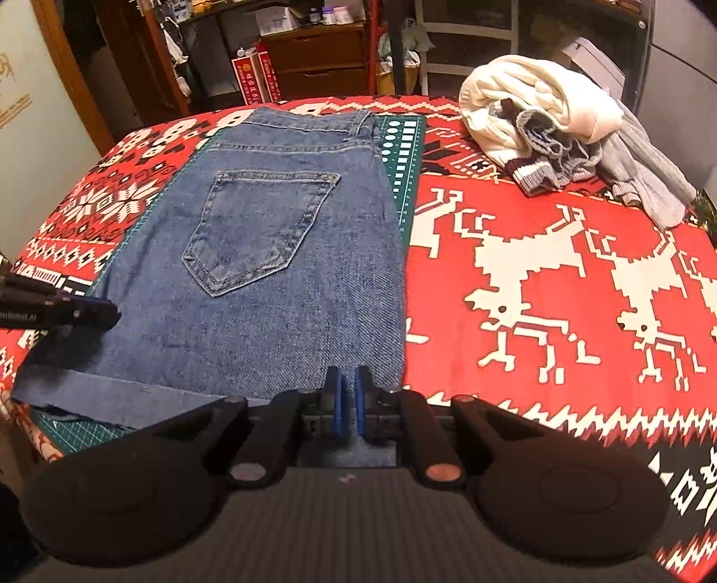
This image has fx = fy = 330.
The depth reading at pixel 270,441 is 0.065 m.
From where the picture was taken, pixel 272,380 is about 0.174 m away.
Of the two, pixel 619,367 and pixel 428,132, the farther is pixel 428,132.
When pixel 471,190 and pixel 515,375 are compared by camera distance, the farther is pixel 471,190.
